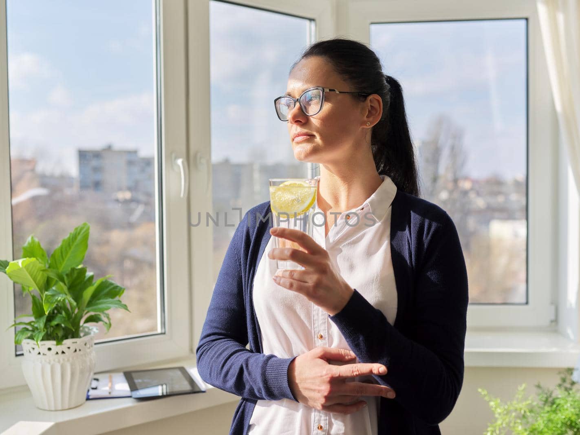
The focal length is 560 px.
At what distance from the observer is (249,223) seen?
53.1 inches

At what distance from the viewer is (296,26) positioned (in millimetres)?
2522

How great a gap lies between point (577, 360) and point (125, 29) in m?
2.15

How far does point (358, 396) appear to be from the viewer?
1.13 m

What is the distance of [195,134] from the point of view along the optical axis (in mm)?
2226

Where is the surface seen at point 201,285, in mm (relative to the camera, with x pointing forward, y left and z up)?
(2264, 360, -277)

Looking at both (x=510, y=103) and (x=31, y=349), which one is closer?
(x=31, y=349)

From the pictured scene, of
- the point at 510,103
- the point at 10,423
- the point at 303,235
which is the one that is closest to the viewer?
the point at 303,235

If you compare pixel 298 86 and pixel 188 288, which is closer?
pixel 298 86

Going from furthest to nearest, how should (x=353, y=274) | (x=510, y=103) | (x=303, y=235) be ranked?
(x=510, y=103) → (x=353, y=274) → (x=303, y=235)

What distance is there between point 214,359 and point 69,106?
1.21 metres

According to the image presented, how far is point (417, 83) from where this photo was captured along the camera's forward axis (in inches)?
103

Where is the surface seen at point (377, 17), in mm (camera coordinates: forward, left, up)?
(2583, -400, 919)

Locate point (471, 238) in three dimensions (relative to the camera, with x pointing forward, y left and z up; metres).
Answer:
(2.62, -0.84, -0.10)

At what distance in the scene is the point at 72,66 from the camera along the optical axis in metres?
2.00

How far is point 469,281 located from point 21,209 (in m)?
1.92

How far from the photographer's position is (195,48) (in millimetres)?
2213

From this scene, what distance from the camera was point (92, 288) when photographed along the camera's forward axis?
5.72 ft

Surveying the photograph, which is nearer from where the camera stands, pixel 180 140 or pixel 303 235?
pixel 303 235

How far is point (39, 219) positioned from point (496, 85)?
2044 millimetres

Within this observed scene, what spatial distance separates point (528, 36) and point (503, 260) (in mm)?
1036

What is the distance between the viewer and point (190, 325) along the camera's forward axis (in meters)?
2.26

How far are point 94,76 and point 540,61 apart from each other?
1.94m
